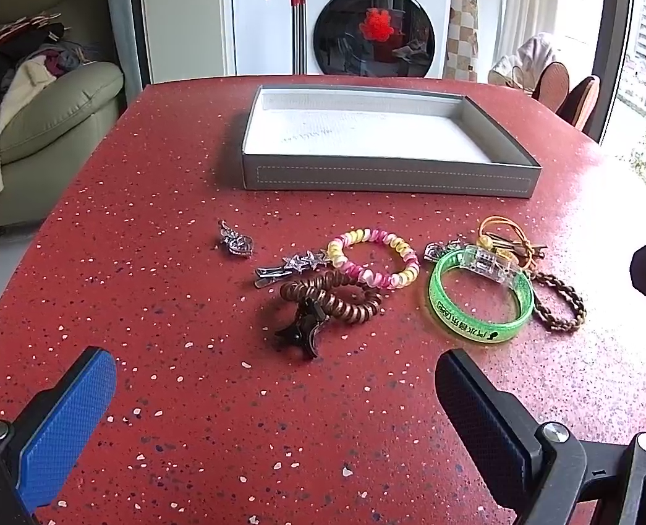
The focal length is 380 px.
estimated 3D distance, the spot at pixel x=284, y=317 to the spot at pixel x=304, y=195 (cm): 14
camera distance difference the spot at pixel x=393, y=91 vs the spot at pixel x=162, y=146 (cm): 7
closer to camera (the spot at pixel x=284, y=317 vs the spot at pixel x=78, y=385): spot at pixel x=78, y=385
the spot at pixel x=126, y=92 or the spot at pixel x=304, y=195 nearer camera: spot at pixel x=304, y=195
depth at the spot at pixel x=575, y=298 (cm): 24
